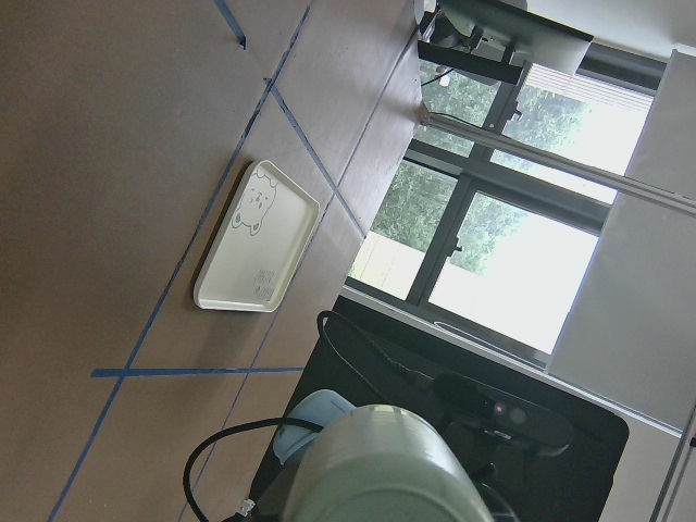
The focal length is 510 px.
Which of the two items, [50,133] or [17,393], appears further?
[17,393]

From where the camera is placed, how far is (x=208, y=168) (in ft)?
1.934

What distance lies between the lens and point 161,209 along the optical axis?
541mm

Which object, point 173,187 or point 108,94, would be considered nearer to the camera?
point 108,94

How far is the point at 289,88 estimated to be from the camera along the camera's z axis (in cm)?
69.1

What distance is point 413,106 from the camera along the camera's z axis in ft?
4.393

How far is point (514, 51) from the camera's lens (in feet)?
3.783

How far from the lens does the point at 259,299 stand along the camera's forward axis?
88.2 cm

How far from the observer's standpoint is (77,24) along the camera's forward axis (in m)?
0.366

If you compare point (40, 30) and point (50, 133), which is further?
point (50, 133)

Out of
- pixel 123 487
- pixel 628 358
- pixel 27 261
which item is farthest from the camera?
pixel 628 358

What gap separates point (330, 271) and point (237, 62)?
70.9 cm

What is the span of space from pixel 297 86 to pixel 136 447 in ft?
1.789

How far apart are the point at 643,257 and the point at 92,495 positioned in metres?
2.417

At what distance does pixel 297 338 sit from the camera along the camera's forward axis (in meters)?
1.193

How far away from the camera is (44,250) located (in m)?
0.419

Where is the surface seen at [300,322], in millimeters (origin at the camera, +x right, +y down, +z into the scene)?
(-110, 134, 1161)

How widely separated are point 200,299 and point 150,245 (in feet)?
0.508

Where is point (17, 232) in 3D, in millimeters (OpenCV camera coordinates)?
(-255, -25, 389)

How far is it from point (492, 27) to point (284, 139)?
1.974 ft

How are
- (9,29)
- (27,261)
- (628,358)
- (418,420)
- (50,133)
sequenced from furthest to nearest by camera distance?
1. (628,358)
2. (27,261)
3. (50,133)
4. (9,29)
5. (418,420)

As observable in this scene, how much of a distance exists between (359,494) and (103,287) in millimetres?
441

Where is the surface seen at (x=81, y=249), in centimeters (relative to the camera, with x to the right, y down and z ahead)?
(-24.1, -1.3, 45.6)
